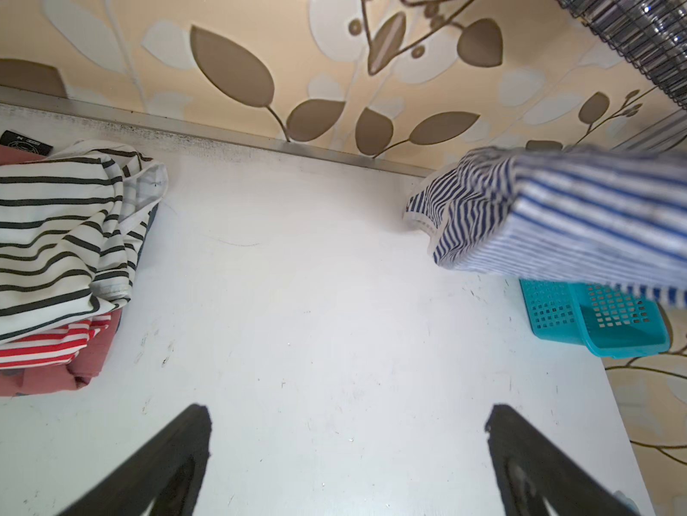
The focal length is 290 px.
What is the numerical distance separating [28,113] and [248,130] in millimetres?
243

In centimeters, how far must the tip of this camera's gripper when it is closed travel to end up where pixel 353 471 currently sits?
31.1

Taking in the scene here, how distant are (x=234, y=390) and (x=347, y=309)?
0.166 meters

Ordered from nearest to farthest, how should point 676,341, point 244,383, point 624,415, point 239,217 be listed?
point 244,383, point 239,217, point 676,341, point 624,415

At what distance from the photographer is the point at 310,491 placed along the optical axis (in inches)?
12.66

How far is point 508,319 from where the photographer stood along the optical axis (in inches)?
20.46

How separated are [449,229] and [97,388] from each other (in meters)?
0.374

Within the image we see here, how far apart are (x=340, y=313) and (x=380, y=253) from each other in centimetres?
11.6

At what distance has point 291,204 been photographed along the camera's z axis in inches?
16.75

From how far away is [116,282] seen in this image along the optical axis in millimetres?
257

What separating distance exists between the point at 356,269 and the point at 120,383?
0.296m

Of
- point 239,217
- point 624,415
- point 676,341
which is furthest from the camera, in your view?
point 624,415

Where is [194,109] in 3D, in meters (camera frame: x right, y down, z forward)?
(-0.209, -0.194, 0.406)

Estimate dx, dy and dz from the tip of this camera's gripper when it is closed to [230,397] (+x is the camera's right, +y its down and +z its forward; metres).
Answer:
(-0.127, 0.093, 0.225)

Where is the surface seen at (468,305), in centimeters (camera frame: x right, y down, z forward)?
(21.7, 7.7, 49.3)

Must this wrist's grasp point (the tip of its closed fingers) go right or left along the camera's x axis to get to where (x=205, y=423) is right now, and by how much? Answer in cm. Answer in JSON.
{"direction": "left", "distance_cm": 4.7}

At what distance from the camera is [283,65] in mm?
361

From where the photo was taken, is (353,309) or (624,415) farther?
(624,415)

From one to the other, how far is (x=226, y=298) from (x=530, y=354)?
0.520 metres

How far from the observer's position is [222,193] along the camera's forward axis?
1.280 feet

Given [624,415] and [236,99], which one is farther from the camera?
[624,415]

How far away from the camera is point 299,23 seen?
1.043 feet

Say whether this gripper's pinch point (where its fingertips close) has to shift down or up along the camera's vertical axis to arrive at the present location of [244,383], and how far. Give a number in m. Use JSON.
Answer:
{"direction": "down", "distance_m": 0.084}

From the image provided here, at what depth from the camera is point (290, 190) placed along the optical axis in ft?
1.418

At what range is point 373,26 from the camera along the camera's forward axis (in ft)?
1.081

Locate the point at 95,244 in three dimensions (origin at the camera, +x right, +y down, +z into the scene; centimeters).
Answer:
(-21.0, -1.1, 24.8)

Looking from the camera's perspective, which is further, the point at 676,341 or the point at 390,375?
the point at 676,341
